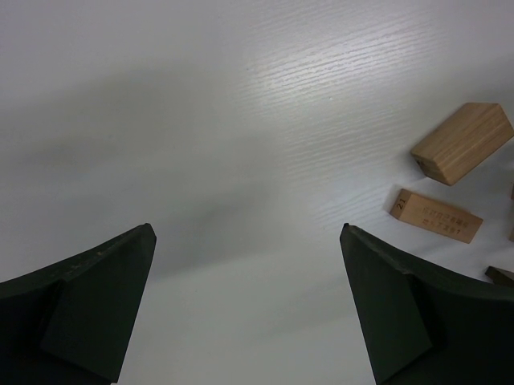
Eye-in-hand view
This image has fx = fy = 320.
Were the printed tan brick at <435, 217> dragged directly toward the gripper, would it drift right or left in this view?

left

Someone who gets it right says the printed tan brick at <435, 217> is on which side of the gripper in the camera view, right or left?

right

